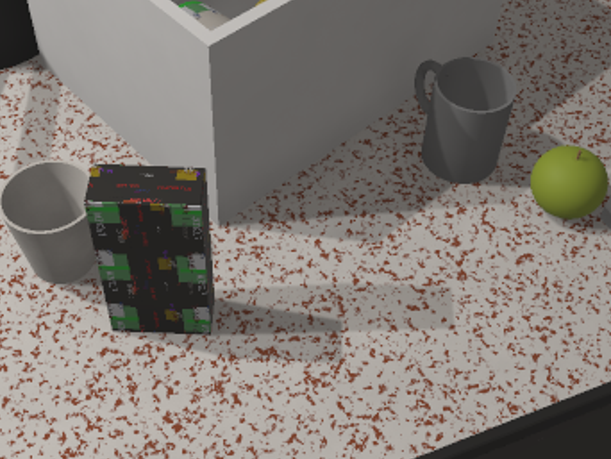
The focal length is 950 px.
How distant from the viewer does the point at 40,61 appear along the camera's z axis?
102.1 cm

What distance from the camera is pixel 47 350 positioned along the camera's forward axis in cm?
79.8

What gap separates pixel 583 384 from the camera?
797mm

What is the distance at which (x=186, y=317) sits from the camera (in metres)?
0.792

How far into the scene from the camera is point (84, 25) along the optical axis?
873 millimetres

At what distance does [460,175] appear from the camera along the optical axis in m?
0.922

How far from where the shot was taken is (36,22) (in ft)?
3.158
